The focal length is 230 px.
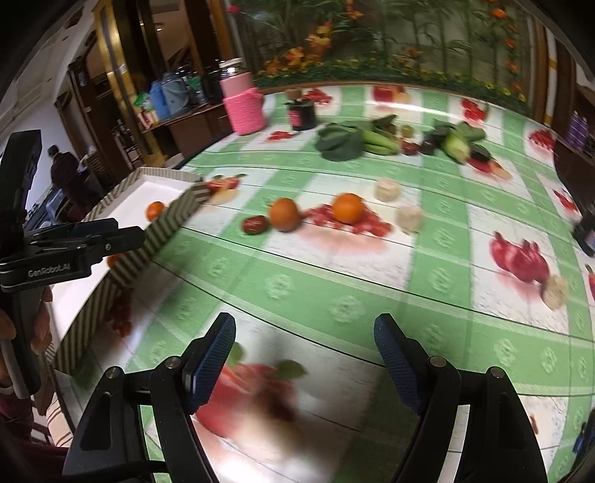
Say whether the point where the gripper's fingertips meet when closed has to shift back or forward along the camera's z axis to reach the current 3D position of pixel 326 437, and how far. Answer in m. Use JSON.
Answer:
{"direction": "back", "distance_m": 0.023}

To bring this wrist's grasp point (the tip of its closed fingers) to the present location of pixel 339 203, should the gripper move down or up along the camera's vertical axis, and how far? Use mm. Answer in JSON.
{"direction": "up", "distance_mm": 86}

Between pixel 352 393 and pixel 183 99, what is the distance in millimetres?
1772

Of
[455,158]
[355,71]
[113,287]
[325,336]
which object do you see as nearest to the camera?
[325,336]

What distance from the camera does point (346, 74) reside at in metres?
0.94

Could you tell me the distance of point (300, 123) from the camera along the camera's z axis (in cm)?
40.5

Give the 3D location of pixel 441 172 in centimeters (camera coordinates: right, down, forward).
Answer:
(19.0, -11.4, 25.8)

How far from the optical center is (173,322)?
175mm

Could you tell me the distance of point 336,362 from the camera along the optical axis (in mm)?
138

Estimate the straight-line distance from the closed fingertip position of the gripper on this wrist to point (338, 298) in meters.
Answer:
0.05

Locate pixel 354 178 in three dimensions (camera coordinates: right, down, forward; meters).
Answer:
(0.063, -0.097, 0.271)

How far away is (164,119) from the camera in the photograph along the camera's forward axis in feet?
4.26

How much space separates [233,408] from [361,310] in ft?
0.38

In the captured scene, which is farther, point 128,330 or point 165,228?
point 165,228

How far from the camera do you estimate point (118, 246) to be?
13.2 cm

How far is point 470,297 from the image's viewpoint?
0.15 m

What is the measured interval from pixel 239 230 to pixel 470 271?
23.5cm

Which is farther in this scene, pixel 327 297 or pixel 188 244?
pixel 188 244

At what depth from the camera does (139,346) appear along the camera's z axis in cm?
16.1

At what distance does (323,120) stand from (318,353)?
0.48 metres

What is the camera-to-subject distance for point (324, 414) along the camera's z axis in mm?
116

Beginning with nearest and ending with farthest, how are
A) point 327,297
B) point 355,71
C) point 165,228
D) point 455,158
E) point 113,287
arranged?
point 327,297, point 113,287, point 165,228, point 455,158, point 355,71

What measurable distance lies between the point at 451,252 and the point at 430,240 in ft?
0.08

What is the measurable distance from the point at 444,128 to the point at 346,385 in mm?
381

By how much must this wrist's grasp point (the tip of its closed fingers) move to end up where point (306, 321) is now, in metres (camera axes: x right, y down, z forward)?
(0.001, 0.011, 0.033)

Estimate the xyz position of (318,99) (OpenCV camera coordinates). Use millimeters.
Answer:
(38, -398, 480)

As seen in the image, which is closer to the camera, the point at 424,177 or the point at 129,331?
the point at 129,331
